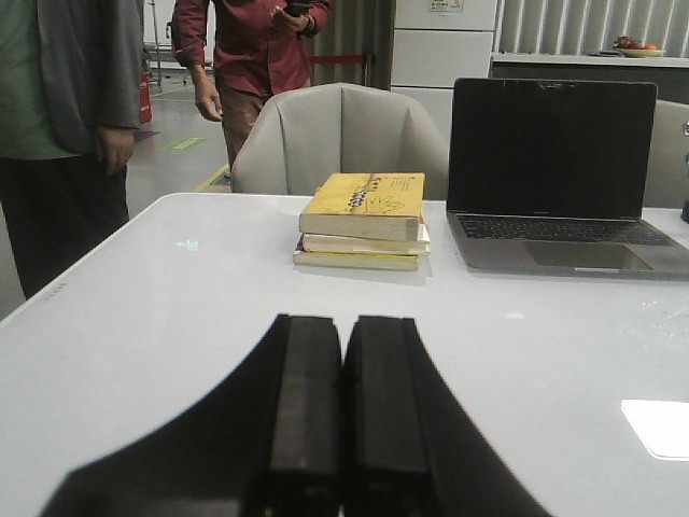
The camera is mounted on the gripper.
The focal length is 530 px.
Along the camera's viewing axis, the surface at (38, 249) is 137 cm out.
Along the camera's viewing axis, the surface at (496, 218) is 81 cm out.
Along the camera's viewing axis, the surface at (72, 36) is 117 cm out.
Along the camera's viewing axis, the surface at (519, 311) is 56 cm out.
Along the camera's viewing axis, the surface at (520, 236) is 74 cm out.
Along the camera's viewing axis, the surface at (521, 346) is 49 cm out.
